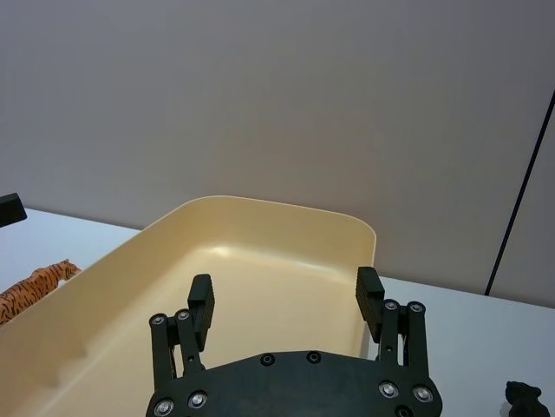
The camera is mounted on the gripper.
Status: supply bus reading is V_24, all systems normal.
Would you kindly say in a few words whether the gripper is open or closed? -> It is open
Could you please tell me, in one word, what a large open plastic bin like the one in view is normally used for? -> Storage
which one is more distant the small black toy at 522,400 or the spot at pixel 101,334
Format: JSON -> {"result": "spot at pixel 101,334"}
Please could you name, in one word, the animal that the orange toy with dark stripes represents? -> Tiger
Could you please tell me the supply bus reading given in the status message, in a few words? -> V_24
